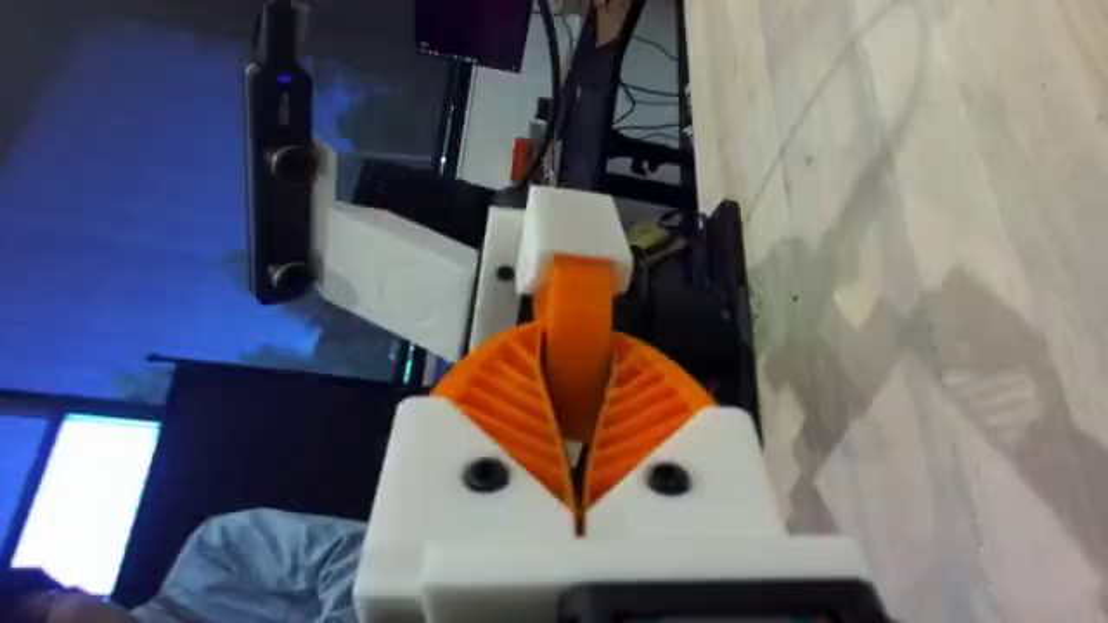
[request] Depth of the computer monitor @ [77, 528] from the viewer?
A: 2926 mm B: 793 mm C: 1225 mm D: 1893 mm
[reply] D
